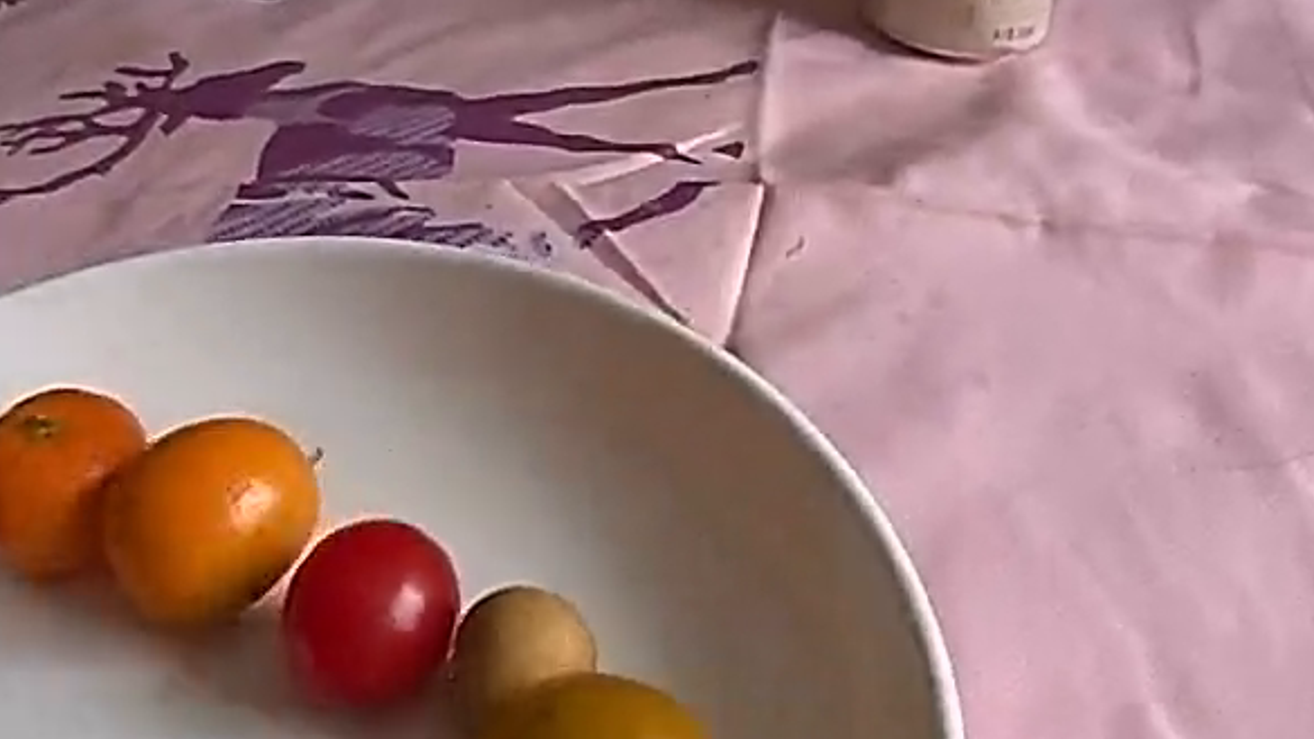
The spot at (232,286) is 33 millimetres above the tabletop.
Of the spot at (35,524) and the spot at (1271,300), the spot at (35,524) is higher.
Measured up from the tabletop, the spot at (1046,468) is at 0 millimetres.
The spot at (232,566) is 28 millimetres above the tabletop.
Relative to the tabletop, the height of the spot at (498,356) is 25 millimetres.
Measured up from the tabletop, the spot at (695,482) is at 22 millimetres.
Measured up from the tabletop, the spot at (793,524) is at 27 millimetres.
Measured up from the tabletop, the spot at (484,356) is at 24 millimetres.
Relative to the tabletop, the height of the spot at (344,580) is 31 millimetres.
